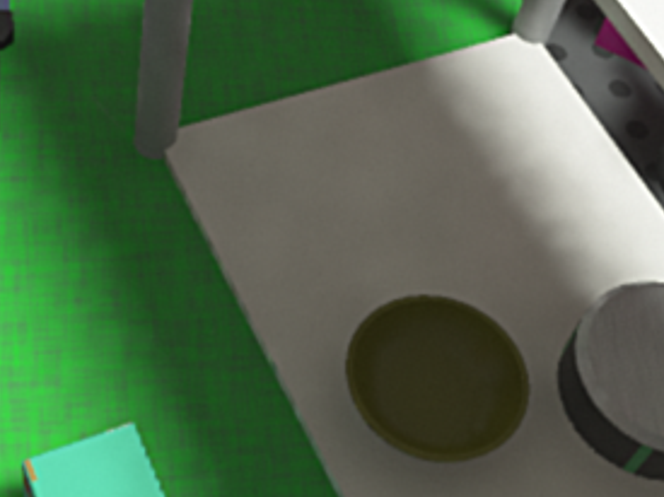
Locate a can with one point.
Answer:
(660, 382)

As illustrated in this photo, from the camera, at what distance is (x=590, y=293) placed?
62.5 centimetres

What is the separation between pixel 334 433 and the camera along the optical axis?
1.841 feet

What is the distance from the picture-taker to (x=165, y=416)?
0.559 metres

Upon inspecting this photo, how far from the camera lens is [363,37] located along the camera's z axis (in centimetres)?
70.2

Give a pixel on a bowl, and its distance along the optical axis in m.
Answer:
(438,379), 0.580 m

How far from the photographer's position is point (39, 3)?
677 mm

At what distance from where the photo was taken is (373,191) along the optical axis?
2.089ft

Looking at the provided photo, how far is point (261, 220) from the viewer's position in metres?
0.616

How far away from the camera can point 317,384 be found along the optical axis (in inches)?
22.55
